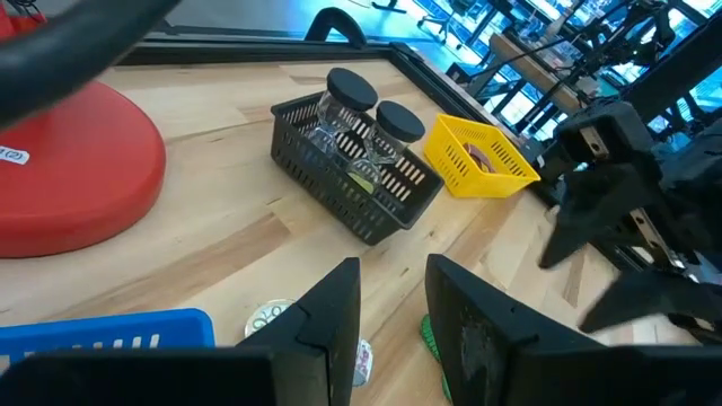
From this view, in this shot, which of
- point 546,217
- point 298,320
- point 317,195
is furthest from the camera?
point 546,217

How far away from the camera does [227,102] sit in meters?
0.372

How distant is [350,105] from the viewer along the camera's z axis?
0.292 metres

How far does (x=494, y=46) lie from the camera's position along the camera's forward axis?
1776 millimetres

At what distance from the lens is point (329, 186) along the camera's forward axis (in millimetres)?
318

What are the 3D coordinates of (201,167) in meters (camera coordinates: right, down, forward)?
(-0.133, -0.032, 0.300)

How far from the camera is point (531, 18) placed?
3398mm

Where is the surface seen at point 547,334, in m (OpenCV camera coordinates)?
(0.031, 0.021, 0.061)

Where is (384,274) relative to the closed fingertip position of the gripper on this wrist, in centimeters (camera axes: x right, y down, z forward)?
(0.8, 4.1, 21.5)

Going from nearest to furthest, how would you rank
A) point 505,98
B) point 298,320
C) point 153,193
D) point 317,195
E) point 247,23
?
point 298,320, point 153,193, point 317,195, point 247,23, point 505,98

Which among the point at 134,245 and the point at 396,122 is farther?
the point at 396,122

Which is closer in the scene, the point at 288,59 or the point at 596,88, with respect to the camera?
the point at 288,59

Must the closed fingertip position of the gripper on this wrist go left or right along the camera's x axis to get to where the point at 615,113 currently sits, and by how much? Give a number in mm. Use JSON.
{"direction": "right", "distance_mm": 144}

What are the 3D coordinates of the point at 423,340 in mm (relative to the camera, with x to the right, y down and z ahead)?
(49, 109, 297)

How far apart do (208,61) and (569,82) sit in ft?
5.830

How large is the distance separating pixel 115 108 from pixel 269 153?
129 millimetres

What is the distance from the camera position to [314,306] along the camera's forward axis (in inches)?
2.85

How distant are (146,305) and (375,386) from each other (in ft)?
0.510

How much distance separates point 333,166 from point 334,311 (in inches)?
9.42

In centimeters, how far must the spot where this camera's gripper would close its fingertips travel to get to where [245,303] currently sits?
16.6

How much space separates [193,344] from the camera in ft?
0.529

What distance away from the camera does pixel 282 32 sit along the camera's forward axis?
2.586m

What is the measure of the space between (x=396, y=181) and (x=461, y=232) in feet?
0.353

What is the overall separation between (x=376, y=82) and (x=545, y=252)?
0.438 meters

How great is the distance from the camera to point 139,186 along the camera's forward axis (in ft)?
0.759

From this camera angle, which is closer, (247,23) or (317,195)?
(317,195)

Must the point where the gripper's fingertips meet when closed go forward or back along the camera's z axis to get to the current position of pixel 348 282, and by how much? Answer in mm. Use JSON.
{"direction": "back", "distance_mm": 25}
